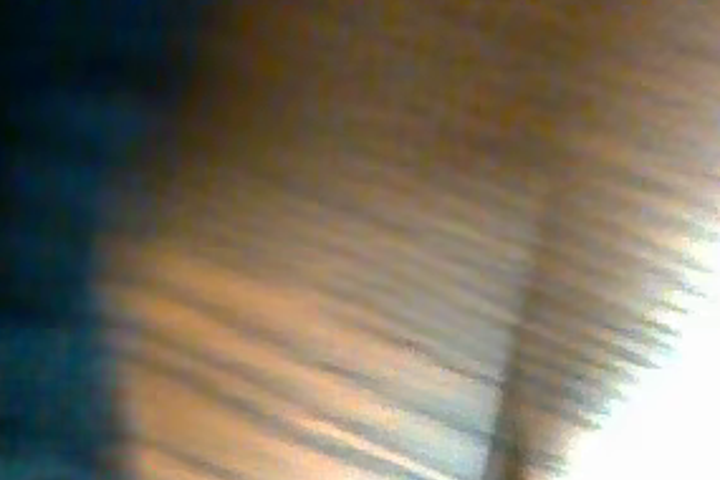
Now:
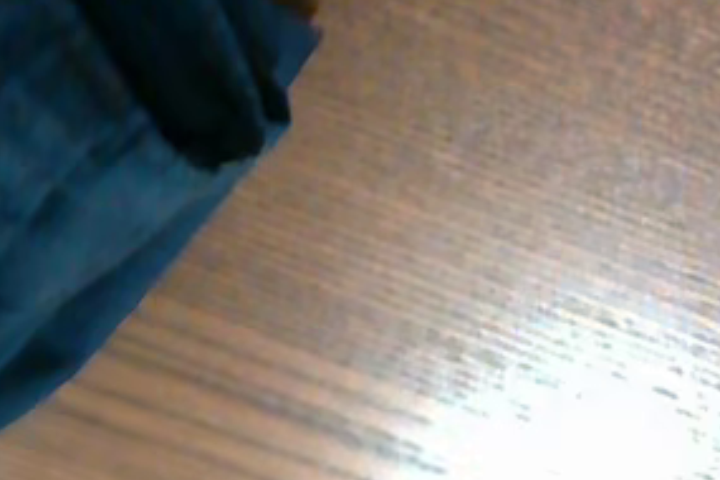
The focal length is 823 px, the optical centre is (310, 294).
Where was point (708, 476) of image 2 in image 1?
out of view
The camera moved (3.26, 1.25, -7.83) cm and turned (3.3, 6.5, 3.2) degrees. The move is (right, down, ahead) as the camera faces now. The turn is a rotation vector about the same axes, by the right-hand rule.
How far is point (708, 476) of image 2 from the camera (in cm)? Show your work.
Match in image 1: out of view, so can't triangulate
Depth by eye ≈ 17.4 cm
